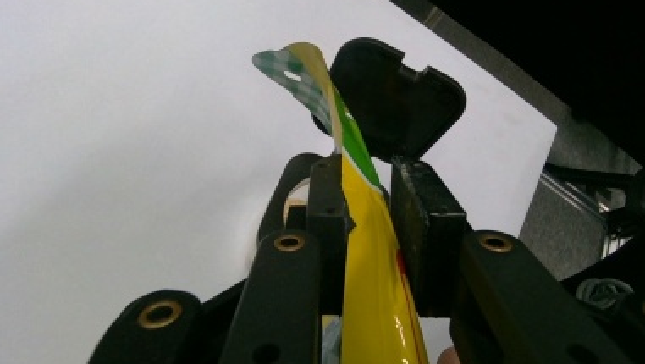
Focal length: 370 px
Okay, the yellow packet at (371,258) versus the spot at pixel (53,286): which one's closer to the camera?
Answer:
The nearer one is the yellow packet at (371,258).
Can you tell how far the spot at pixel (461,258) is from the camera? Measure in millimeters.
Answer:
Roughly 75 millimeters.
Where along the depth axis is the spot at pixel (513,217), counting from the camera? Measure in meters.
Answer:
Looks like 0.362 meters.
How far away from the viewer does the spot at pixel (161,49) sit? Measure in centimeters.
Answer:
Around 32.6 centimeters.
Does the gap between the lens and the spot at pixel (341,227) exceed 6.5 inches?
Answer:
No
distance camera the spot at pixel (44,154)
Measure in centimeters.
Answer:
That's 26.7 centimeters.
